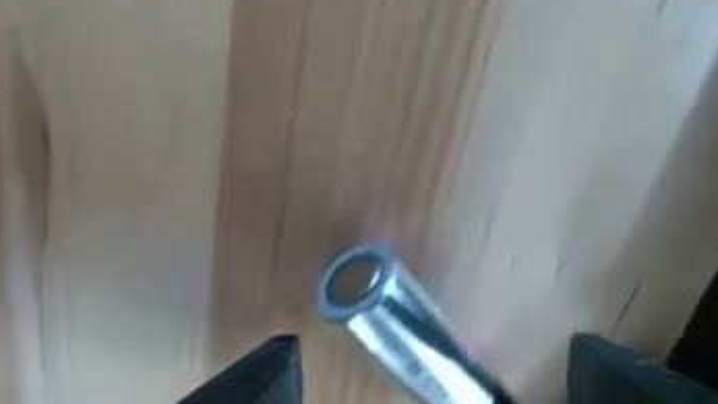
**Question:** Compared with point <570, 237>, is point <137, 206> farther from the camera?
**Answer:** no

**Question:** Tell me how far into the scene point <17, 210> sits, measured from the camera. [centimeters]
**Answer:** 9.6 cm

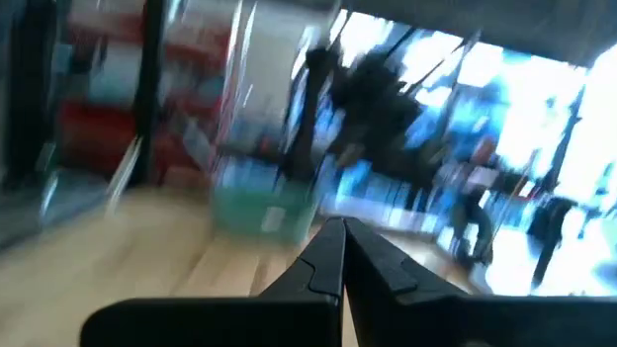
**Question:** Compared with point <206, 75>, is point <524, 83> farther from the camera?
**Answer:** yes

**Question:** Tell me how far into the scene point <192, 59> sits, measured from the camera. [centimeters]
**Answer:** 222.5 cm

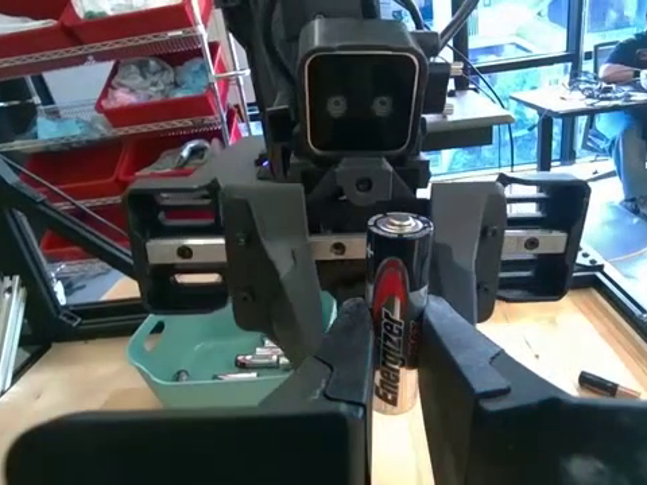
**Question:** Compared with point <438, 319>, is point <198, 109> farther from the camera?
**Answer:** yes

**Question:** Tell me how far into the scene point <570, 274> sits, measured from the camera. [centimeters]
**Answer:** 18.0 cm

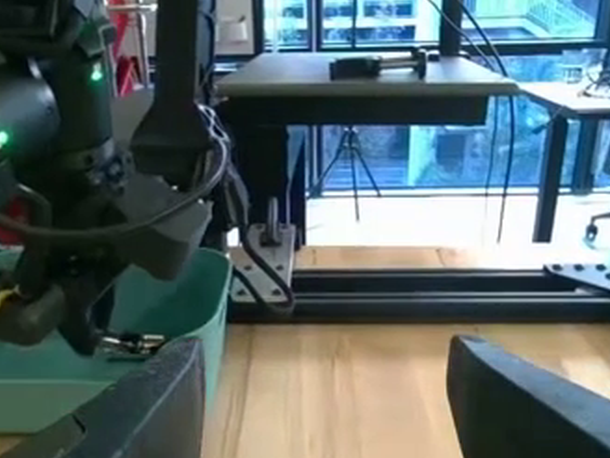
**Question:** Compared with point <395, 4>, is point <385, 80> farther from the camera?
**Answer:** no

**Question:** Tell me how far into the scene point <462, 110> sits, measured from the camera. [centimeters]
**Answer:** 91.2 cm

